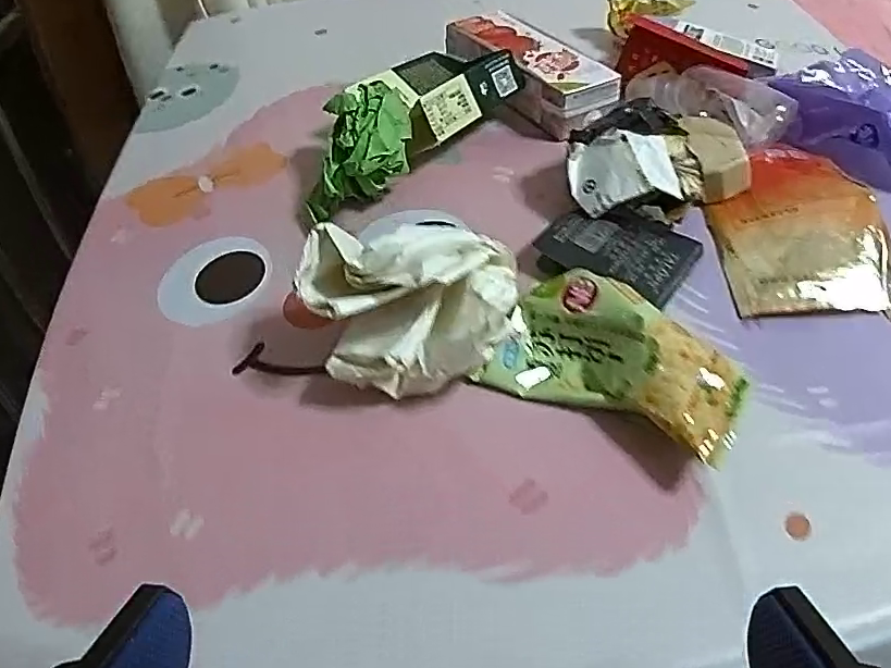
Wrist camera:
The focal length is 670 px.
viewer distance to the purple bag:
366 millimeters
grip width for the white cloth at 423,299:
87 millimeters
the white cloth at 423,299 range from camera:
285 millimeters
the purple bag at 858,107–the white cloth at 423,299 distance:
335 millimeters
